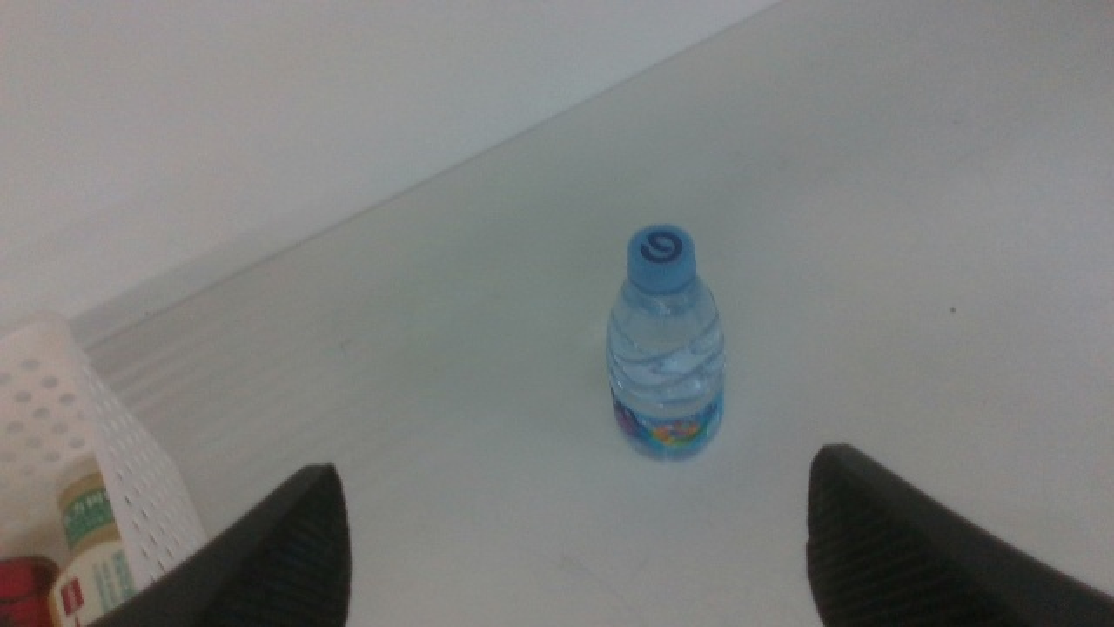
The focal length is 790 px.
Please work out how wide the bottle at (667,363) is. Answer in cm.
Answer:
6.0
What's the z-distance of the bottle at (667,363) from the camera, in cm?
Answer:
38.8
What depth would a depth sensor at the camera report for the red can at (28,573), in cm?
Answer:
42.3
